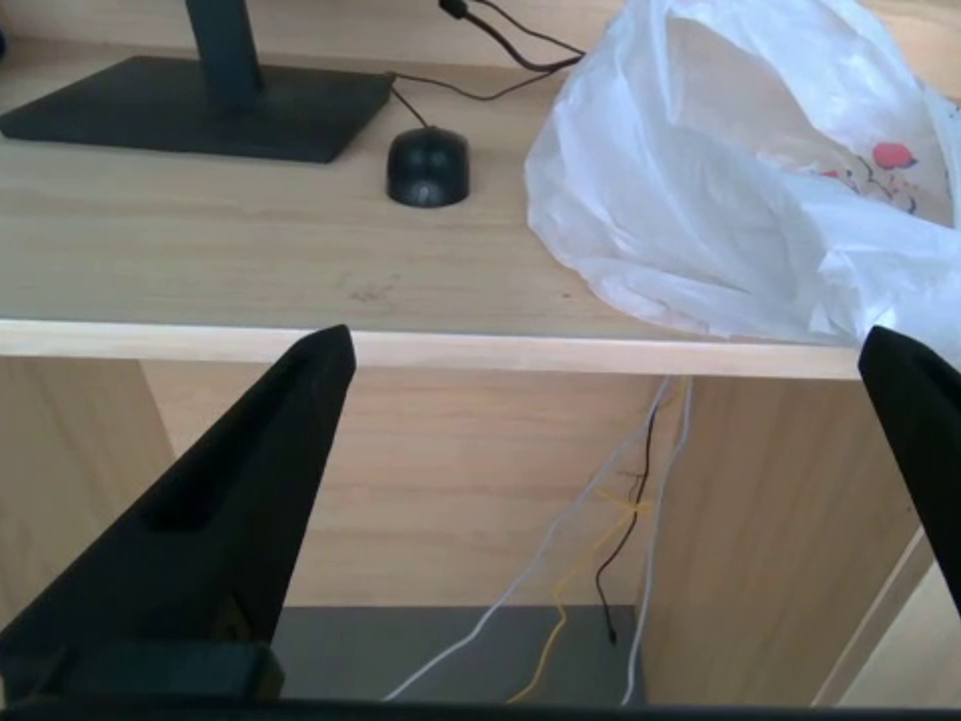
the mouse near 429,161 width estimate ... 48 millimeters
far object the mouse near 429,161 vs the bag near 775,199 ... The mouse
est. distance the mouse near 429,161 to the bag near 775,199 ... 243 millimeters
